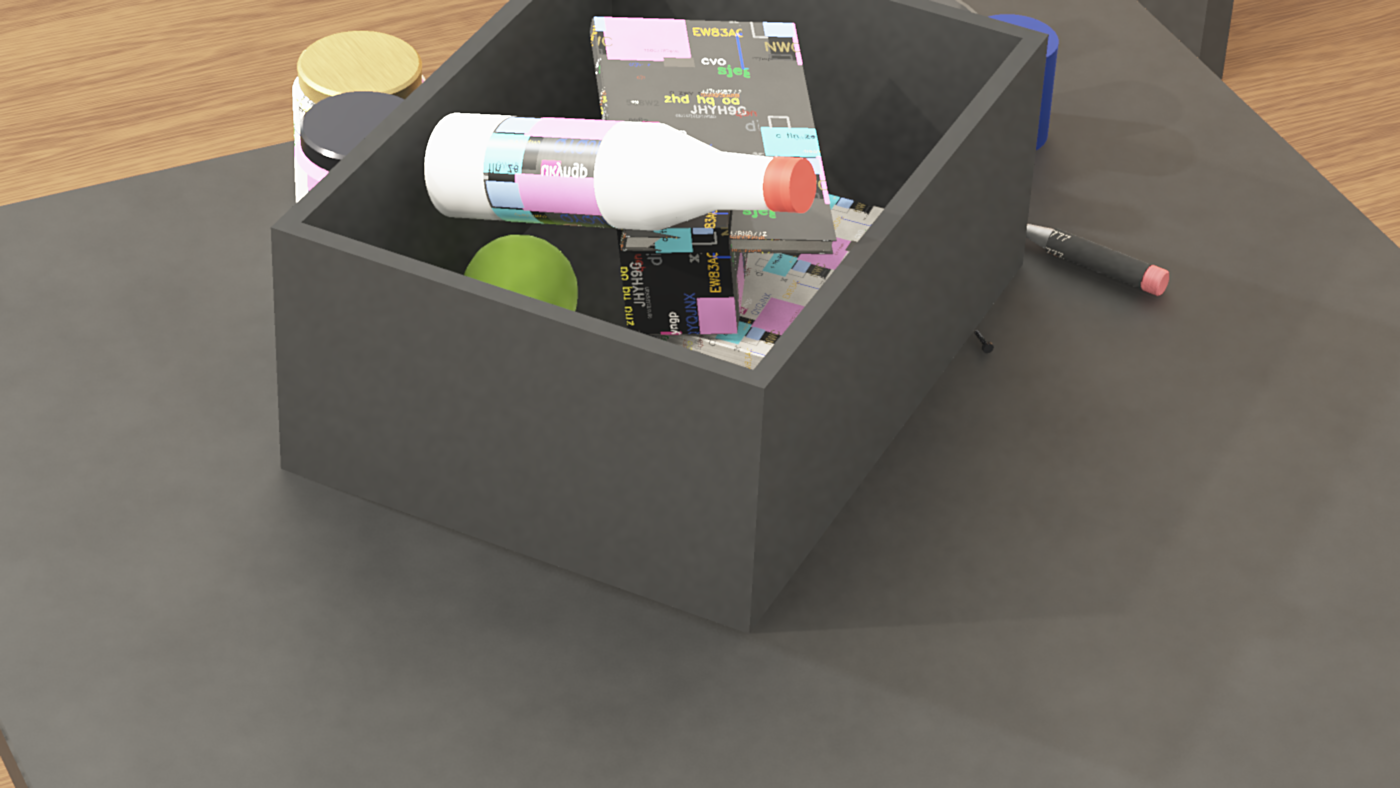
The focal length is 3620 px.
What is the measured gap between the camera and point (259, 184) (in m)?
2.316

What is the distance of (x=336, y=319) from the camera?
2001 mm

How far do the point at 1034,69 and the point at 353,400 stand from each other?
46.3cm

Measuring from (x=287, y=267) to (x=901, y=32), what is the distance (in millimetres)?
437

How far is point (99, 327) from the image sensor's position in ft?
7.183

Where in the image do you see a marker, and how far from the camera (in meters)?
(1100, 259), 2.263 meters

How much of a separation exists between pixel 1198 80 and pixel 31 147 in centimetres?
156.1

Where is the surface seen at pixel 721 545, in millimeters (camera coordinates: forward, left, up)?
(1962, -12, -82)

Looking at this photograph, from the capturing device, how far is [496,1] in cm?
390.1

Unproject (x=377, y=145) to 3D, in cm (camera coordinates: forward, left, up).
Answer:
(205.2, 18.3, 14.1)

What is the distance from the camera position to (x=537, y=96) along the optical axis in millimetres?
2234

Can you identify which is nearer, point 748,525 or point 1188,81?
point 748,525

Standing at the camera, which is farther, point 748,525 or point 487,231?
point 487,231

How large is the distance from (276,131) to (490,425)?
1746 millimetres

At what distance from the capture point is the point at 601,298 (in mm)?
2227

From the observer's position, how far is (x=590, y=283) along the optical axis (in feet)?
7.347

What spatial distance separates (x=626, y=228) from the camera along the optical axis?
2030 millimetres

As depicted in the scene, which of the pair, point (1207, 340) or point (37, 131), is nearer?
point (1207, 340)
